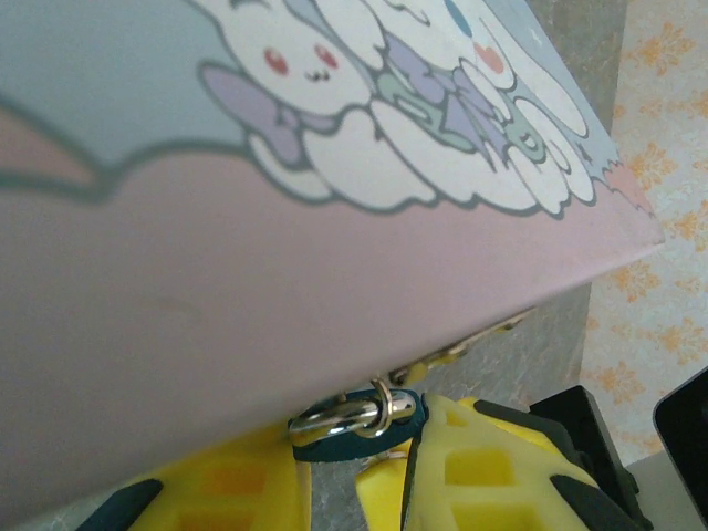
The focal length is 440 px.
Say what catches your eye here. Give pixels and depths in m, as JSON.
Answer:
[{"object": "shackle", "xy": [333, 419], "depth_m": 0.071}]

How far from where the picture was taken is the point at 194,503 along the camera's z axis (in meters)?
0.06

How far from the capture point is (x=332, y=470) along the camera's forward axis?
227mm

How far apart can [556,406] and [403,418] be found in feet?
0.39

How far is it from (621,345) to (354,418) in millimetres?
624

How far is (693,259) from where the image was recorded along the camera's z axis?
1.702ft

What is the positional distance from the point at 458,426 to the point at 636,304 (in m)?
0.60

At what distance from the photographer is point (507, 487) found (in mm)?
63

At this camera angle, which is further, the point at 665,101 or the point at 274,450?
the point at 665,101

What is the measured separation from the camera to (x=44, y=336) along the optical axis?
3.5cm

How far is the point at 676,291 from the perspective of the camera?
0.53 m

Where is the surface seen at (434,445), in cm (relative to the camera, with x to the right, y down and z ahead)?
(1.4, 3.0, 7.3)

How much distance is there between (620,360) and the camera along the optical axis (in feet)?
1.89

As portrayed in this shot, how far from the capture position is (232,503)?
59 millimetres

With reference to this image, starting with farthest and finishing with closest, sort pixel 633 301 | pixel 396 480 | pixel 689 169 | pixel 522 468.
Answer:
pixel 633 301, pixel 689 169, pixel 396 480, pixel 522 468

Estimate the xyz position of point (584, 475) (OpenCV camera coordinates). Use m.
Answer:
(0.035, 0.031, 0.063)

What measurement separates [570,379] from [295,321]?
570 millimetres

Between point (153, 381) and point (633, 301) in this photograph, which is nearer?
point (153, 381)
